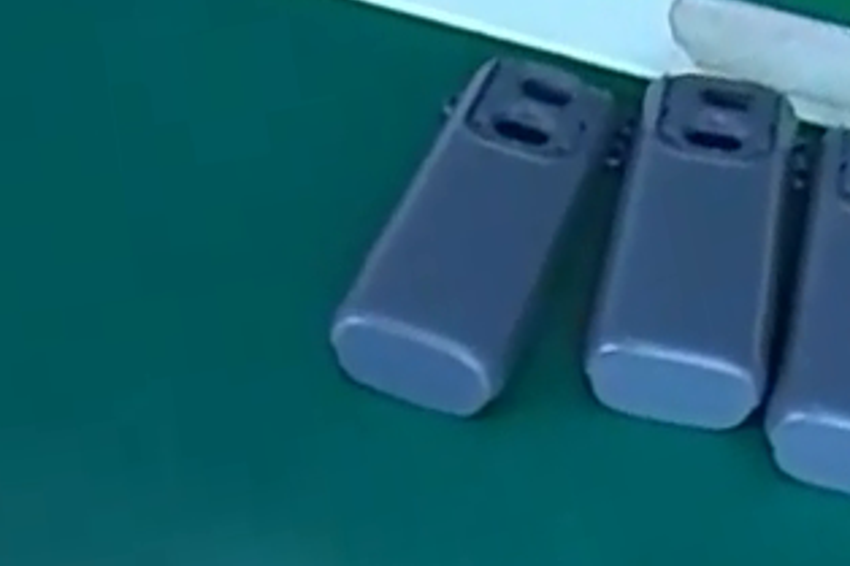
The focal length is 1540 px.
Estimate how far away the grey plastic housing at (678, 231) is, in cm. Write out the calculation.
Edge pixels: (725, 79), (666, 424)
Actual size ~ 8.6 cm
Apparent size = sqrt((725 - 666)**2 + (424 - 79)**2) = 350 px
Depth = focal length * actual size / apparent size = 1540 * 8.6 / 350 = 37.8 cm
